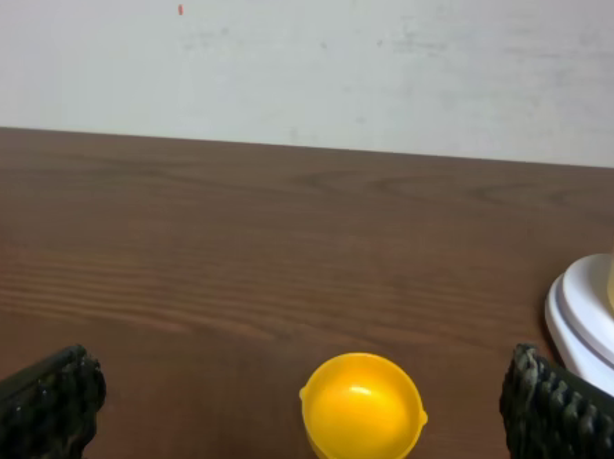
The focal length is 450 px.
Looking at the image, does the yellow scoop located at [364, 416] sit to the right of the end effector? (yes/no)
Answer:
yes
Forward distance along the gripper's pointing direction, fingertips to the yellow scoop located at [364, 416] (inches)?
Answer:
4 in ahead.
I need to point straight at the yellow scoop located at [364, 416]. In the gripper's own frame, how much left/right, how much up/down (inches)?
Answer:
Go 1 in to the right and 6 in down.
